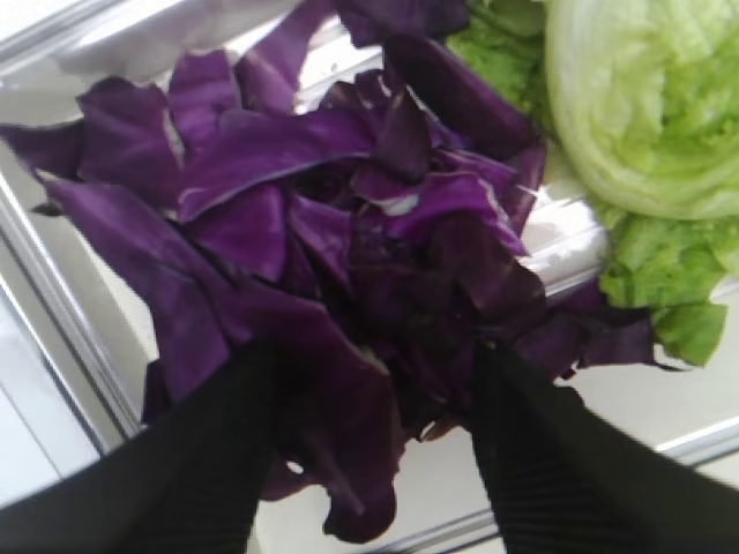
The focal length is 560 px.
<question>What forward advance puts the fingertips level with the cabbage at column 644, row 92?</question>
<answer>2.2 cm.</answer>
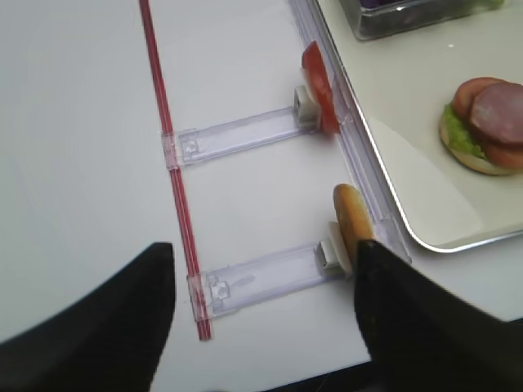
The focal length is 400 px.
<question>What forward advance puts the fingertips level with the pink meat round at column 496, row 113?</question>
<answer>23.6 cm.</answer>
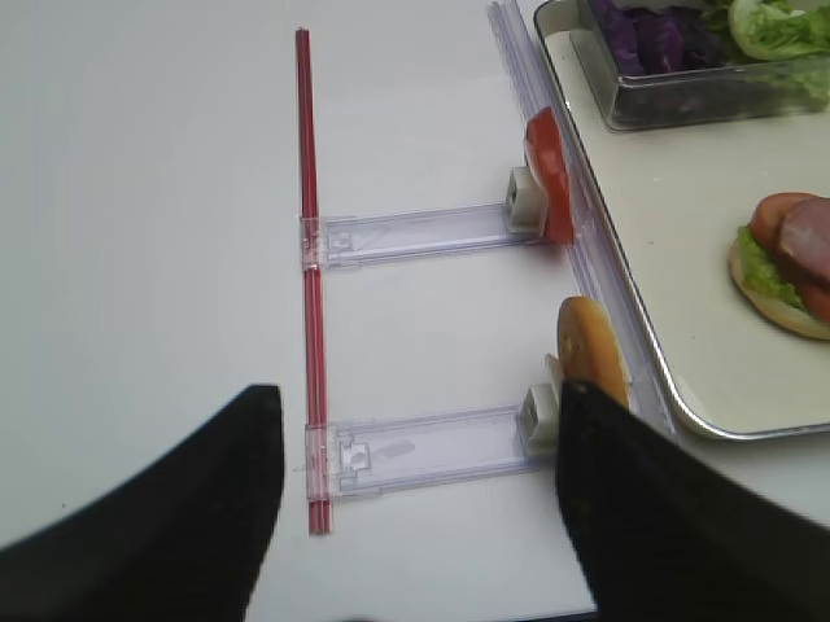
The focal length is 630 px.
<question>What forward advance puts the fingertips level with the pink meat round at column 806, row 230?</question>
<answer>23.8 cm.</answer>
